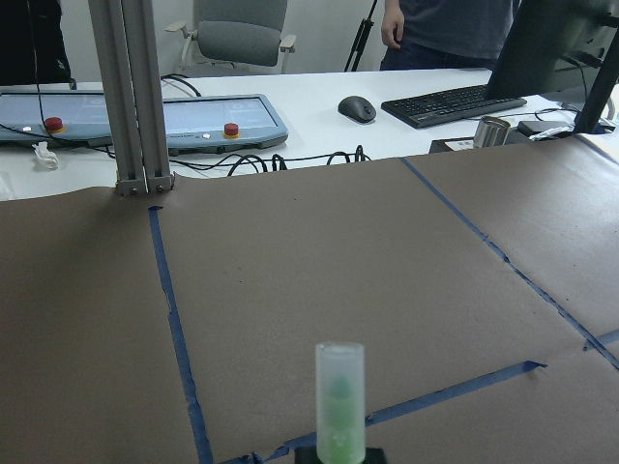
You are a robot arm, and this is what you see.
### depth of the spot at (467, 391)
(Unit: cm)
The camera is separated from the spot at (467, 391) by 39.9 centimeters.

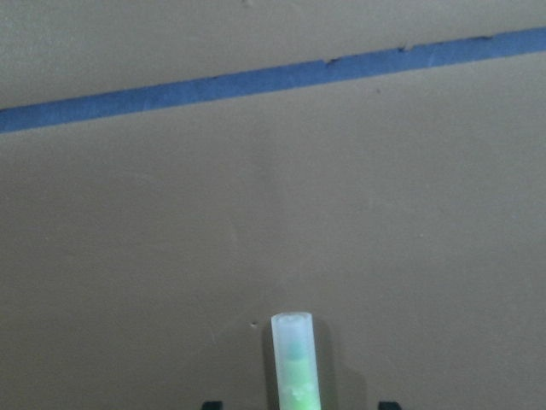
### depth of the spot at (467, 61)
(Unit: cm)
The camera is separated from the spot at (467, 61) by 16.2 centimeters.

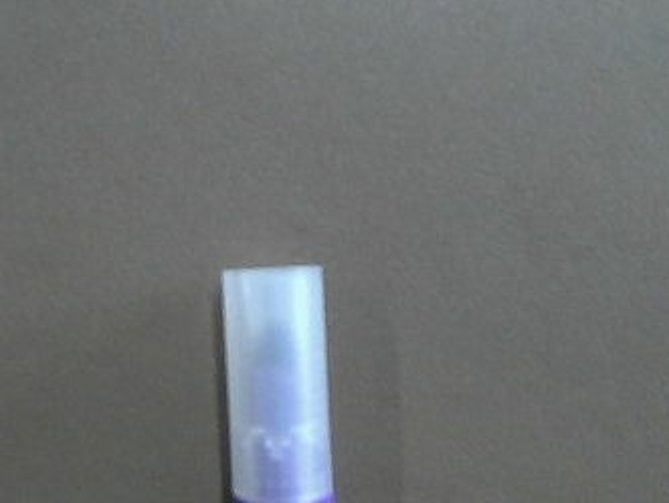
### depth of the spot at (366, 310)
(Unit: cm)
The camera is separated from the spot at (366, 310) by 15.3 centimeters.

